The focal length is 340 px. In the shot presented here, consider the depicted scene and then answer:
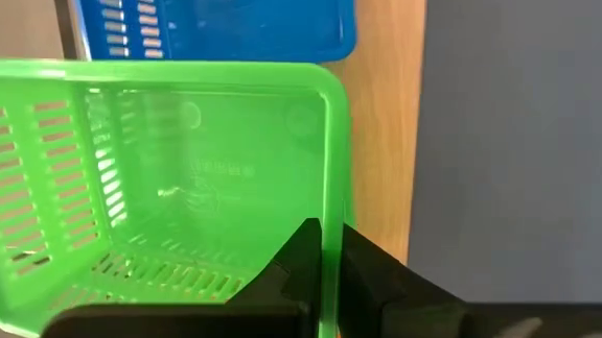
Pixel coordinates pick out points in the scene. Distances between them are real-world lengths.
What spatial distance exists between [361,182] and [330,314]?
6.61 inches

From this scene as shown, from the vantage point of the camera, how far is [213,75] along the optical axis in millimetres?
84

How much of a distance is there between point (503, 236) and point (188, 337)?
0.952 ft

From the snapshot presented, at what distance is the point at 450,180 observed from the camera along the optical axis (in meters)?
0.270

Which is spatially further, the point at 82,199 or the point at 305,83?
the point at 82,199

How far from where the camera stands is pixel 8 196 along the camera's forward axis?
0.503 ft

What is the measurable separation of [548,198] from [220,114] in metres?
0.243

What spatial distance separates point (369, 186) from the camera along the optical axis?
25.0cm

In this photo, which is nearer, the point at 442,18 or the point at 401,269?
the point at 401,269

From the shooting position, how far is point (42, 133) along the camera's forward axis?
16.5 cm

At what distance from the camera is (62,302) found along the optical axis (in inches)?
6.60

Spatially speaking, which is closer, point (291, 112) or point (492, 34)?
point (291, 112)

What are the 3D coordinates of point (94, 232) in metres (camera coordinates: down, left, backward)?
(0.037, 0.122, -0.195)

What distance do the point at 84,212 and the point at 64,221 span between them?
1.2 cm

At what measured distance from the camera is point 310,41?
0.240 meters

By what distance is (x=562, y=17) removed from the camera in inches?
8.90

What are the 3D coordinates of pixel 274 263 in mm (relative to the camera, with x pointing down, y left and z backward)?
(21, 6, -73)

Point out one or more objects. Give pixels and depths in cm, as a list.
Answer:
- green basket (155, 182): 20.1 cm
